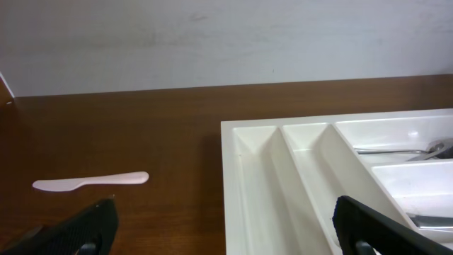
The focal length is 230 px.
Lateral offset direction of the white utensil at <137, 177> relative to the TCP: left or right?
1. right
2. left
2
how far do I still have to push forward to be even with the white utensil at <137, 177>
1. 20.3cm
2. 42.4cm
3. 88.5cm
1
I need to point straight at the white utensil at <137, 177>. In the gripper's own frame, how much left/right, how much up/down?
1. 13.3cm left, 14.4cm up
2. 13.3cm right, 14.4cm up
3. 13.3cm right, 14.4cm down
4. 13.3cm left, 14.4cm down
4
